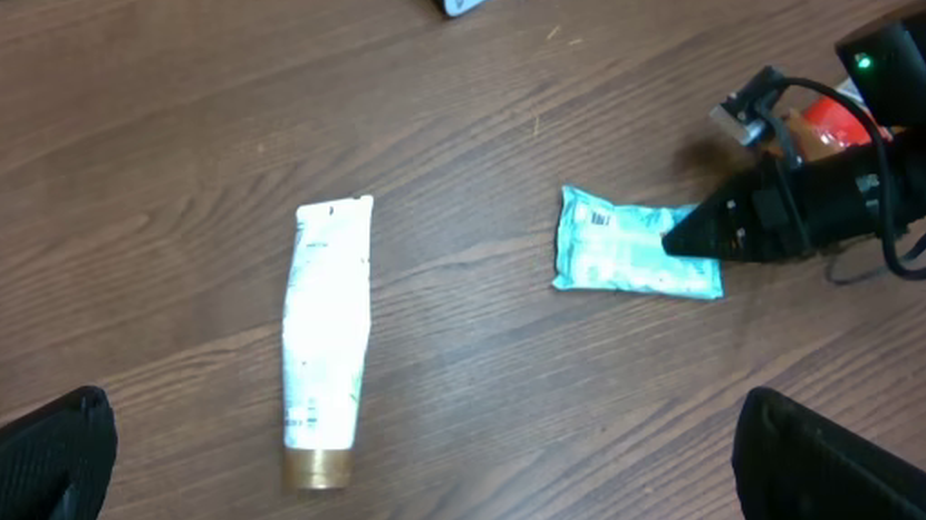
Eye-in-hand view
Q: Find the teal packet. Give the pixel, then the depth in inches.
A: (x=627, y=241), 19 in
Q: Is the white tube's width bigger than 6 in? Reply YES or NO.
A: NO.
